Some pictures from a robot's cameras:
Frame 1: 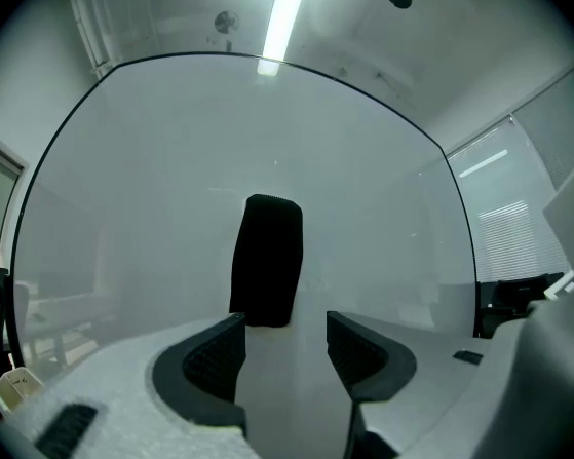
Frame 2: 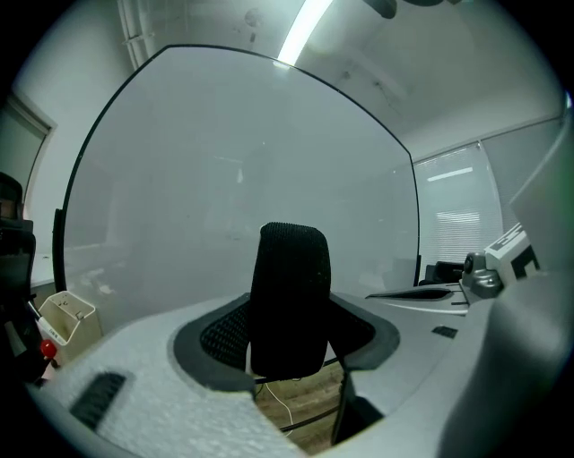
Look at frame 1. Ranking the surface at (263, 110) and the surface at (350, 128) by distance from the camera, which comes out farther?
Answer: The surface at (350, 128)
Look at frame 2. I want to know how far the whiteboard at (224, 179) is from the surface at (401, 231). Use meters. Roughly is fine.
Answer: 0.57 metres
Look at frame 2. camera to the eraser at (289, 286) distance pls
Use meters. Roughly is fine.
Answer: 0.09 metres
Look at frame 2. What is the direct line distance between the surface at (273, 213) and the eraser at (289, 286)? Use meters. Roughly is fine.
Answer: 0.15 metres
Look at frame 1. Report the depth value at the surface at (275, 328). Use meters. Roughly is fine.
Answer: 0.13 metres
